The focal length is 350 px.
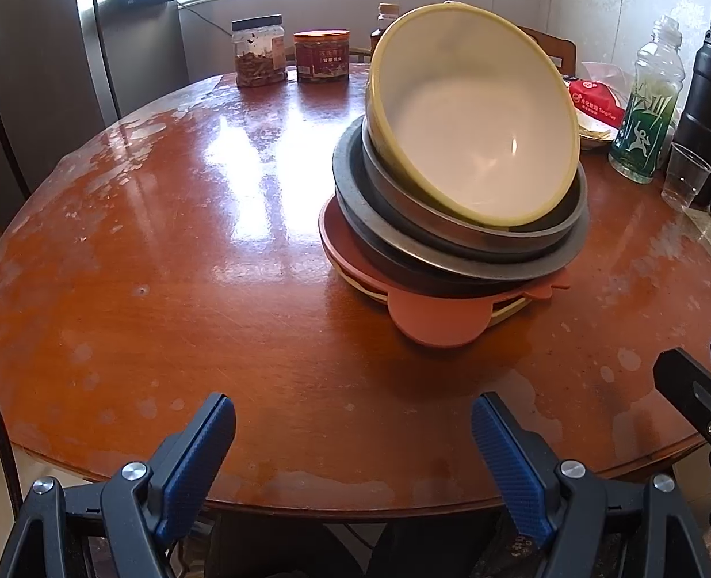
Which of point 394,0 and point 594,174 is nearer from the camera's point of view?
point 594,174

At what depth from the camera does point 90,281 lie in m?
0.209

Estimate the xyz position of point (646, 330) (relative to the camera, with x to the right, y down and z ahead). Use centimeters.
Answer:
(19.7, 2.6, 17.7)

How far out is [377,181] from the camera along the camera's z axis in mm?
148

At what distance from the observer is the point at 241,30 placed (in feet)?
1.567

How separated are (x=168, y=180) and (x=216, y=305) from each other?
0.638 feet

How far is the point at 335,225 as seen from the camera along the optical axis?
18.6 cm

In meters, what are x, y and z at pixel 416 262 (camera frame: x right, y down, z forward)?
(0.026, -0.011, 0.150)

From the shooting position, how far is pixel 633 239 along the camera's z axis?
0.245 m

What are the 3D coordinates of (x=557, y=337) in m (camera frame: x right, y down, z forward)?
(0.115, 0.027, 0.176)

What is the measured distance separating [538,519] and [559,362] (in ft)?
0.421

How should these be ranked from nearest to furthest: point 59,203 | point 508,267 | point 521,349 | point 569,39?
point 508,267 → point 521,349 → point 59,203 → point 569,39

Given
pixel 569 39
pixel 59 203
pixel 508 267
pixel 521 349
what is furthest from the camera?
pixel 569 39

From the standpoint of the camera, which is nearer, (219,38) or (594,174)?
(594,174)

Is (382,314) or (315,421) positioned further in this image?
(382,314)

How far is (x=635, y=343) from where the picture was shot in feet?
0.560

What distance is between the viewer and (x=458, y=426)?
14.5cm

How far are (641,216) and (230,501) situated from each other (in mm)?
421

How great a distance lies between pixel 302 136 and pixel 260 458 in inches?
13.02

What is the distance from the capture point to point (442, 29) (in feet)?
0.432

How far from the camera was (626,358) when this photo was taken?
0.536 ft

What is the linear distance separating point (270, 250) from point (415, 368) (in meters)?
0.122

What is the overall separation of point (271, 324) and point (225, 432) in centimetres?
8.7
